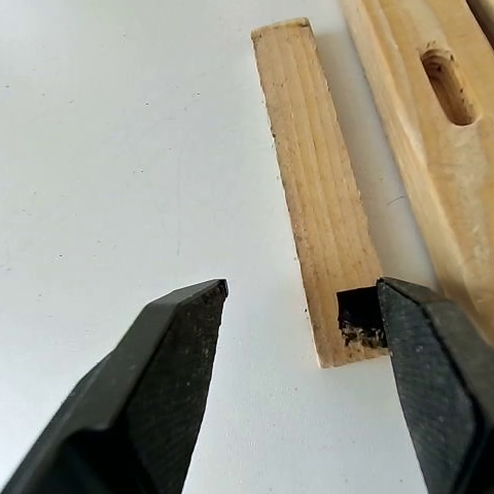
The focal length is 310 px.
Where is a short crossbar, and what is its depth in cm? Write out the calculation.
Position in the image: (314, 195)
Opposite edges: (286, 199), (356, 184)
Apparent span = sqrt((356 - 286)^2 + (199 - 184)^2) = 72 px
Actual span ≈ 2.7 cm
Distance = focal length * actual span / apparent span = 310 * 2.7 / 72 = 11.6 cm
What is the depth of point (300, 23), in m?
0.140
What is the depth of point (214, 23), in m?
0.157
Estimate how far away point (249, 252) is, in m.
0.119
